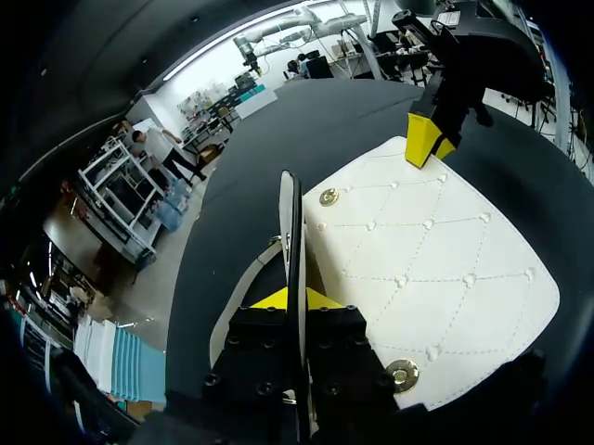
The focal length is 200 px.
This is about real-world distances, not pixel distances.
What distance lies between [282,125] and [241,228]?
1.442ft

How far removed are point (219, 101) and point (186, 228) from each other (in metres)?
3.803

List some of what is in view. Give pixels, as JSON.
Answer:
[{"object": "bag", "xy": [436, 269]}]

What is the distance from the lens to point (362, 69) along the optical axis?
4086 mm

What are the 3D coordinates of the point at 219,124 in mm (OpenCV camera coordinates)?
(-1935, -2397, 4230)

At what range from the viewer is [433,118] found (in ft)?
0.343

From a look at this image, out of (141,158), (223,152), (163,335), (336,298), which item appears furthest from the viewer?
(141,158)

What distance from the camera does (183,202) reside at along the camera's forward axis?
3064 millimetres

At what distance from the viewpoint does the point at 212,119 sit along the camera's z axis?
441.7 cm

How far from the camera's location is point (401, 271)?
0.335ft

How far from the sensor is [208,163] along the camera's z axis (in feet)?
15.894

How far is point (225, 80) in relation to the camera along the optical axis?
4.226 meters

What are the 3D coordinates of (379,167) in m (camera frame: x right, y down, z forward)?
(0.077, -0.050, 0.168)

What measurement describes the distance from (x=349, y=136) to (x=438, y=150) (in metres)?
0.234

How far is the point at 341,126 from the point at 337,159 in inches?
5.53

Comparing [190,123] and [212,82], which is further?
[190,123]

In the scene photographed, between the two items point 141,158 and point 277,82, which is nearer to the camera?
point 141,158

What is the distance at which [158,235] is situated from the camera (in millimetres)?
3027
